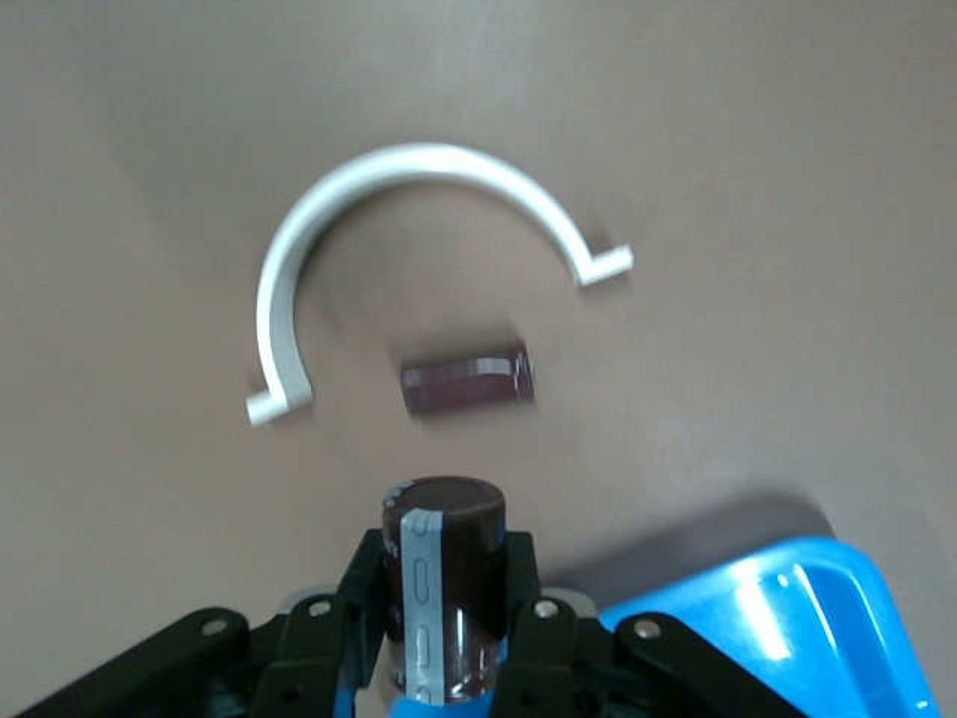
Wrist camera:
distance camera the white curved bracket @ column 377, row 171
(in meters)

Approximately 0.264m

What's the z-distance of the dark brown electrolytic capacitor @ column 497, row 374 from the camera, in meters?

Approximately 0.271m

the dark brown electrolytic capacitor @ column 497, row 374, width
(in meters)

Approximately 0.023m

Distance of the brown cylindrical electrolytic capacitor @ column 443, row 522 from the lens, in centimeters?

Approximately 12.8cm

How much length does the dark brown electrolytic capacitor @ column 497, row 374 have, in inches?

Approximately 2.4in

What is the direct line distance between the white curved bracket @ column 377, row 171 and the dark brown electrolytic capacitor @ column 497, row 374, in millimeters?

Approximately 108mm

